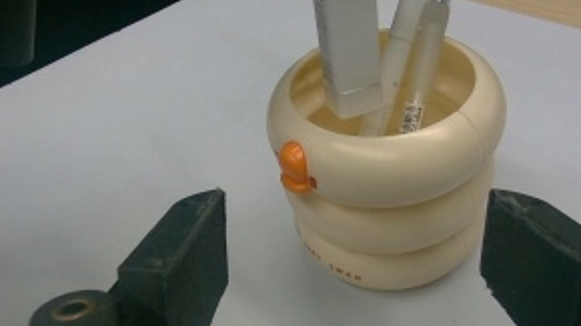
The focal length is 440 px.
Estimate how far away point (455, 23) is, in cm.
38.7
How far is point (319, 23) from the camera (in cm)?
16.5
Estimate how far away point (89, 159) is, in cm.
33.3
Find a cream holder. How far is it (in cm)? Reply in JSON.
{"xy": [389, 191], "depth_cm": 16.1}
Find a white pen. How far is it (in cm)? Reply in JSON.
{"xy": [435, 13], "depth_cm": 18.4}
